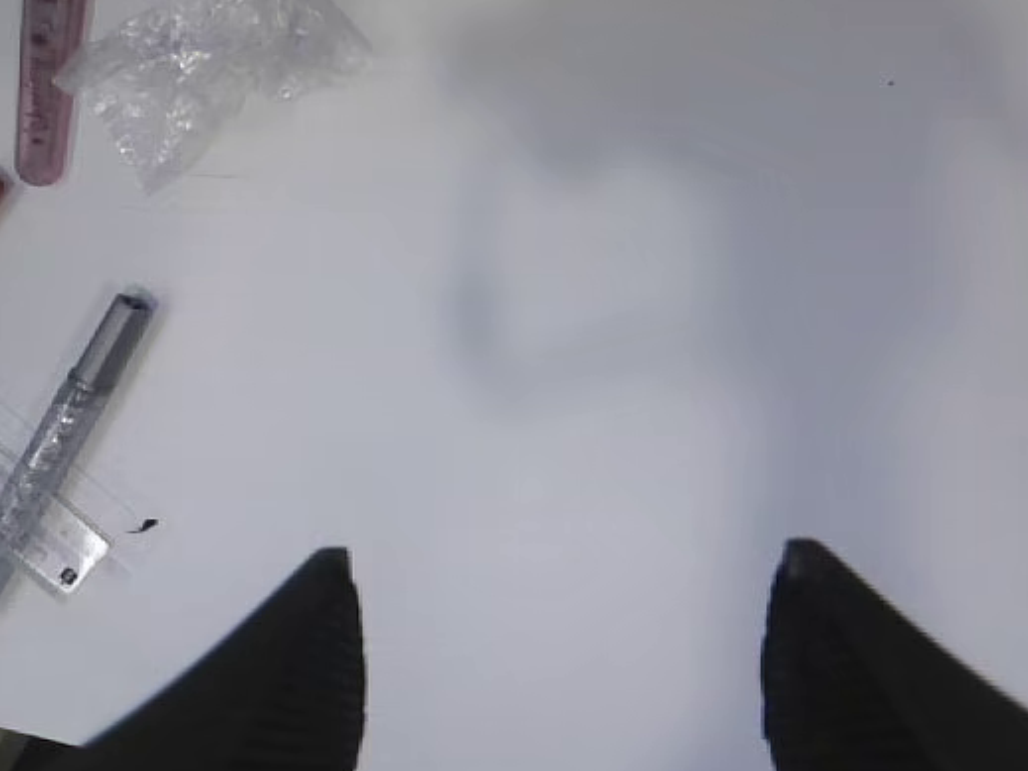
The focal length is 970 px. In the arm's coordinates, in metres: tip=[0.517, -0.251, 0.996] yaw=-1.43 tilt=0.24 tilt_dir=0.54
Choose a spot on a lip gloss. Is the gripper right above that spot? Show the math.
Lip gloss: pixel (54, 50)
Spot straight below the gripper: (603, 321)
Error right in the picture ≈ -0.178 m
Error up in the picture ≈ 0.085 m
Picture right, in the arm's axes = (cos(yaw), sin(yaw)) = (cos(-1.43), sin(-1.43)) = (0.140, -0.990)
Picture up, in the arm's axes = (-sin(yaw), cos(yaw)) = (0.990, 0.140)
Move = error right × picture right + error up × picture up = -0.178 × (0.140, -0.990) + 0.085 × (0.990, 0.140) = (0.059, 0.188) m
Goal = tip + move = (0.517, -0.251) + (0.059, 0.188) = (0.576, -0.063) m
Length of the move = √(0.059² + 0.188²) = 0.197 m
Lined up (within 0.02 m)? 0.197 ≥ 0.02, so no
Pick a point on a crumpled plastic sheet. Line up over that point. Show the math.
Crumpled plastic sheet: pixel (197, 38)
Spot straight below the gripper: (603, 321)
Error right in the picture ≈ -0.132 m
Error up in the picture ≈ 0.088 m
Picture right, in the arm's axes = (cos(yaw), sin(yaw)) = (cos(-1.43), sin(-1.43)) = (0.140, -0.990)
Picture up, in the arm's axes = (-sin(yaw), cos(yaw)) = (0.990, 0.140)
Move = error right × picture right + error up × picture up = -0.132 × (0.140, -0.990) + 0.088 × (0.990, 0.140) = (0.069, 0.143) m
Goal = tip + move = (0.517, -0.251) + (0.069, 0.143) = (0.586, -0.108) m
Length of the move = √(0.069² + 0.143²) = 0.159 m
Lined up before the move (within 0.02 m)? 0.159 ≥ 0.02, so no
